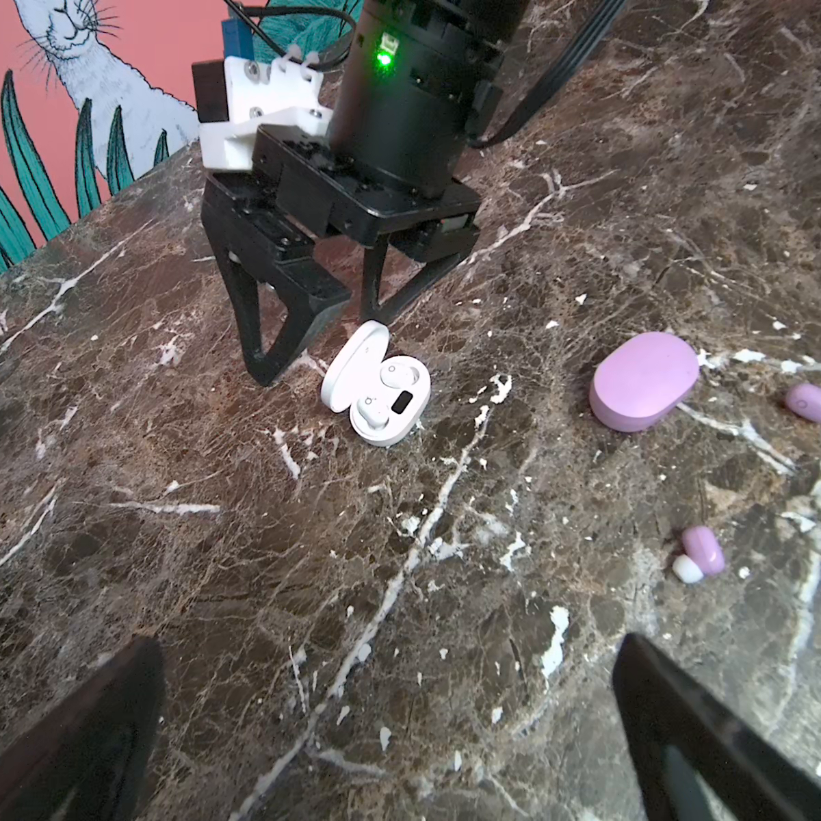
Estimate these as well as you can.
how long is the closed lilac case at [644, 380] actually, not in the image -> Maybe 6.3 cm.
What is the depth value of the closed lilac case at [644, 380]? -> It's 25.3 cm away.
